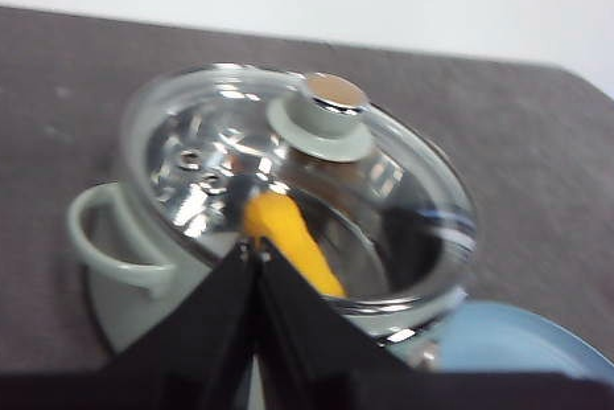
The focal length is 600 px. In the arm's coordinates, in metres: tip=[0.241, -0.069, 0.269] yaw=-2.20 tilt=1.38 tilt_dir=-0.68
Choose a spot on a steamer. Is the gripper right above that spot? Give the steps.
Steamer: pixel (141, 307)
Going straight down, the gripper lands: below the image
Error right in the image ≈ -0.017 m
Error up in the image ≈ 0.136 m
Image right, in the arm's axes = (cos(yaw), sin(yaw)) = (cos(-2.20), sin(-2.20)) = (-0.589, -0.808)
Image up, in the arm's axes = (-sin(yaw), cos(yaw)) = (0.808, -0.589)
Move = error right · image right + error up · image up = -0.017 · (-0.589, -0.808) + 0.136 · (0.808, -0.589) = (0.120, -0.066) m
Goal = tip + move = (0.241, -0.069) + (0.120, -0.066) = (0.361, -0.135) m
Distance to move = √(0.120² + (-0.066)²) = 0.137 m
Lined up (within 0.02 m)? 0.137 ≥ 0.02, so no
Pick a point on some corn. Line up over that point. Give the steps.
Corn: pixel (292, 237)
Going straight down, the gripper lands: below the image
Error right in the image ≈ 0.071 m
Error up in the image ≈ 0.208 m
Image right, in the arm's axes = (cos(yaw), sin(yaw)) = (cos(-2.20), sin(-2.20)) = (-0.589, -0.808)
Image up, in the arm's axes = (-sin(yaw), cos(yaw)) = (0.808, -0.589)
Move = error right · image right + error up · image up = 0.071 · (-0.589, -0.808) + 0.208 · (0.808, -0.589) = (0.126, -0.180) m
Goal = tip + move = (0.241, -0.069) + (0.126, -0.180) = (0.367, -0.249) m
Distance to move = √(0.126² + (-0.180)²) = 0.220 m
Lined up already (within 0.02 m)? 0.220 ≥ 0.02, so no
